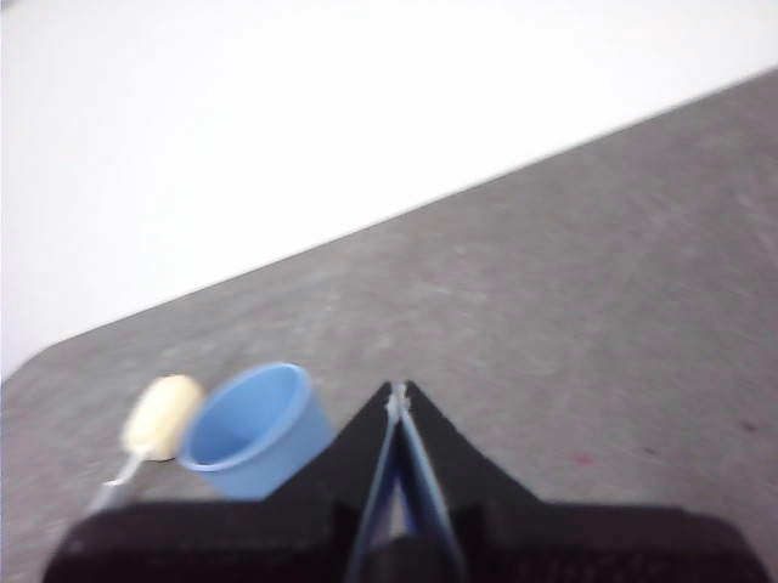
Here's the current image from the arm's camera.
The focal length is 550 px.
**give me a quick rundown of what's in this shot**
A dark gripper points over a mottled grey-brown surface with a blue cup lying on its side and a cream-coloured object with a thin pale stem to the left, against a plain white background.

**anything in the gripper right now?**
No, the gripper doesn't appear to be holding anything.

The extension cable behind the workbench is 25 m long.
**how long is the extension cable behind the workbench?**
The extension cable is 25 m long.

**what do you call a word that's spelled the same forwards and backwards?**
It's called a palindrome.

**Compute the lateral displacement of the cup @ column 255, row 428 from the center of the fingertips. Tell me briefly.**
92 millimeters to the left, approximately.

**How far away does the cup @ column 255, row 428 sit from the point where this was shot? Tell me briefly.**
Depth: 357 millimeters.

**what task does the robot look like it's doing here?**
It's not certain, but the gripper seems to be approaching the items on the dark surface, perhaps to pick one up.

